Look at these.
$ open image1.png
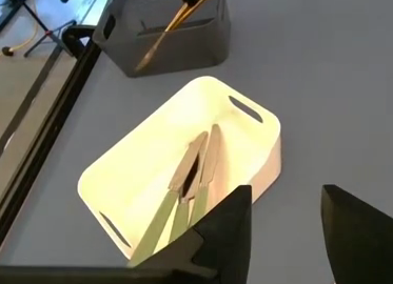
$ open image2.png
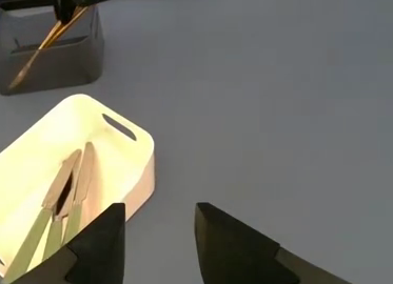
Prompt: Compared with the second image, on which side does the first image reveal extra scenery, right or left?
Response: left

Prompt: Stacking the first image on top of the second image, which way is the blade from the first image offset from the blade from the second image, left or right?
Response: right

